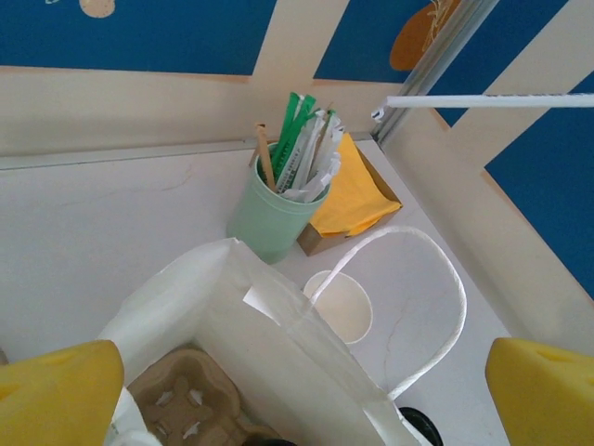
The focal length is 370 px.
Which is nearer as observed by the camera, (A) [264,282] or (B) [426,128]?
(A) [264,282]

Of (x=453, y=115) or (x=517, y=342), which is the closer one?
(x=517, y=342)

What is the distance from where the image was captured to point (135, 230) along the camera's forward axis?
1.669 feet

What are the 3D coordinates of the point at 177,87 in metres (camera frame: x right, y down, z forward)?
(-0.184, -0.206, 0.558)

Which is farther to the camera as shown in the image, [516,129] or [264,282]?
[516,129]

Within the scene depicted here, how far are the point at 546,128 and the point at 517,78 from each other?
0.347 ft

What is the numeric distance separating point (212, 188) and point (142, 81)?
0.19 metres

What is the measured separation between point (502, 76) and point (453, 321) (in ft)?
1.50

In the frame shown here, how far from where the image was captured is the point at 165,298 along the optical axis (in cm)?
23.7

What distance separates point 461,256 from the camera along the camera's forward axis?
795 millimetres

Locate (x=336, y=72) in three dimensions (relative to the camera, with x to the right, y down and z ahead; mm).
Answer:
(73, -281, 686)

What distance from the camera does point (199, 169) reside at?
0.61 metres

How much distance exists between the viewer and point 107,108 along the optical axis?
20.90 inches

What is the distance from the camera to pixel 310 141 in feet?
1.51

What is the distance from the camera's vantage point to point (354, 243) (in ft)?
2.14

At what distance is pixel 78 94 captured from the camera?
0.49m

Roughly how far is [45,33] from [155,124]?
0.643 feet
